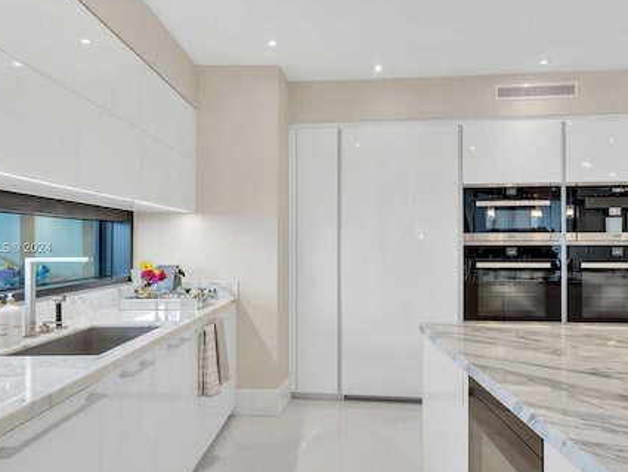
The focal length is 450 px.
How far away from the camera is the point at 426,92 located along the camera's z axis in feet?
12.7

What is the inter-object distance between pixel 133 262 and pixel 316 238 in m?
1.48

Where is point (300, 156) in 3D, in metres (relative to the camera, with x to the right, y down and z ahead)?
(-0.11, -0.69, 3.93)

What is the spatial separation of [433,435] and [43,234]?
2336 millimetres

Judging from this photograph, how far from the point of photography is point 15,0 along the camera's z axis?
5.56ft

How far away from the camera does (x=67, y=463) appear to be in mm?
1343

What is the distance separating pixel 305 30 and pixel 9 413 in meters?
2.77

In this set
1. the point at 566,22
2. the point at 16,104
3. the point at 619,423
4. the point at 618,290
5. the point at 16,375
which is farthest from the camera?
the point at 618,290

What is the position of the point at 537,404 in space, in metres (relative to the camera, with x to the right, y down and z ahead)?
(0.57, 0.43, 1.11)

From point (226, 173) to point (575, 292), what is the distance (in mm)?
3008

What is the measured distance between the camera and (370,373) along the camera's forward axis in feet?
12.4

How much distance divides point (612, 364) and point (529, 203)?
2.42 meters

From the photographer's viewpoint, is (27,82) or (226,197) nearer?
(27,82)

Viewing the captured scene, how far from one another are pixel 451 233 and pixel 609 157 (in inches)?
55.5

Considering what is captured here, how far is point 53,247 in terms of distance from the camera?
2.69m

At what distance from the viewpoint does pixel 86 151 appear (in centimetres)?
215

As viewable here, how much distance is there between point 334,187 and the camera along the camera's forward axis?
388cm

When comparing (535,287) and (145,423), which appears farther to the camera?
(535,287)

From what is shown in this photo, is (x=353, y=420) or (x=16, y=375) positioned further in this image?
(x=353, y=420)

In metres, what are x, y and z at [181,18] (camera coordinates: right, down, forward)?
(-0.84, -1.39, 2.96)

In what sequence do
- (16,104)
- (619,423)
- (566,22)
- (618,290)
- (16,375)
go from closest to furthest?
(619,423) → (16,375) → (16,104) → (566,22) → (618,290)

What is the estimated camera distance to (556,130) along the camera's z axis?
12.0ft

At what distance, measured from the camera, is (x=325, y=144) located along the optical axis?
12.8 feet
